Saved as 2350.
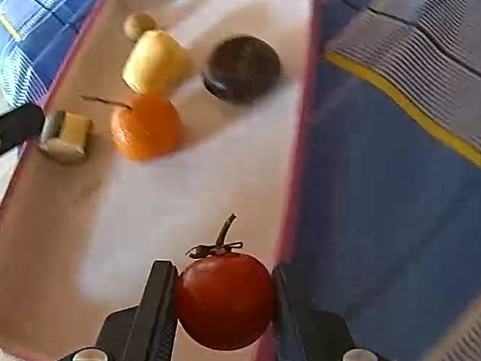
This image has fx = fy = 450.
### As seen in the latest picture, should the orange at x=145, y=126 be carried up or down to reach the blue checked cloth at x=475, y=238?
down

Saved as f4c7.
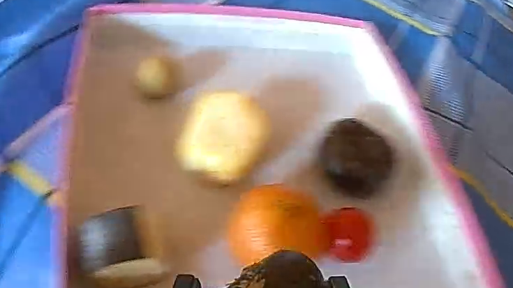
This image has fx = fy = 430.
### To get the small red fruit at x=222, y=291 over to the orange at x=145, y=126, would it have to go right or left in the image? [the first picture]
left

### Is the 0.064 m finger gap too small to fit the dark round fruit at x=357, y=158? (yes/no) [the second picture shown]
no

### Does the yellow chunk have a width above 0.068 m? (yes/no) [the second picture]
no

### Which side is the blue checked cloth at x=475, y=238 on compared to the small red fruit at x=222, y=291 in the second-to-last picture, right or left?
right

